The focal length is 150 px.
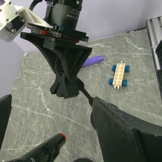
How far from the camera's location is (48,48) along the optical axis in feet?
0.692

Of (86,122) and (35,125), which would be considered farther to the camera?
(35,125)

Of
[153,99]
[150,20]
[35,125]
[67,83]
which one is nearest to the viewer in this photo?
[67,83]

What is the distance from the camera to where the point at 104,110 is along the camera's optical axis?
11.5 cm

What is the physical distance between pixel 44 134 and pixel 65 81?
38.3 cm

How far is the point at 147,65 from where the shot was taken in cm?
60.2

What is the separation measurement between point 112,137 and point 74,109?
0.513 meters

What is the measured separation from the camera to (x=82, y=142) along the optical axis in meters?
0.528

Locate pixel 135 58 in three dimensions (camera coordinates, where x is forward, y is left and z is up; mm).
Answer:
(634, -218, 90)

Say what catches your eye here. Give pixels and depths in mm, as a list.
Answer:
- orange-ringed microphone (49, 147): 279 mm

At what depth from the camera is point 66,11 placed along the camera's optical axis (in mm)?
223

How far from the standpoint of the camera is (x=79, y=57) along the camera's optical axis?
0.905 feet

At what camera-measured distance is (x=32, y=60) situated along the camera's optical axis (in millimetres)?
860

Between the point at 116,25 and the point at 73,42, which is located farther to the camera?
the point at 116,25

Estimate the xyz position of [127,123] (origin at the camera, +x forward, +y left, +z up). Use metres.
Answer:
(0.085, -0.025, -0.024)

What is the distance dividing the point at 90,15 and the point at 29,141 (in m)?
0.629

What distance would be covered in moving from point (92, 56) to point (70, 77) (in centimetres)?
44.7

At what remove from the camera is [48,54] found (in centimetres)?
28.3
